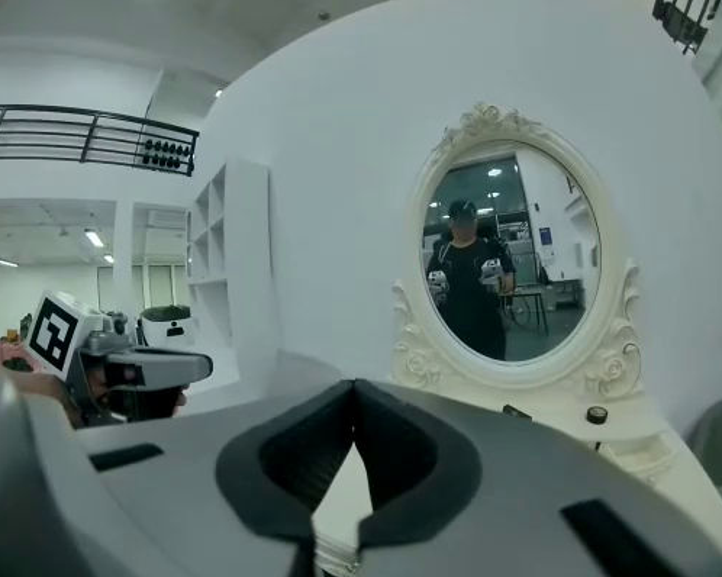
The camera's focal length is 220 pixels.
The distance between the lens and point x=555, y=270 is 0.42m.
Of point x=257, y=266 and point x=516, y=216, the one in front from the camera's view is point x=516, y=216.
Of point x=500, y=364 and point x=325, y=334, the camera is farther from point x=325, y=334.
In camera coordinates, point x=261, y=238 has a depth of 1.06m.
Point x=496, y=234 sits 0.49m from the camera.
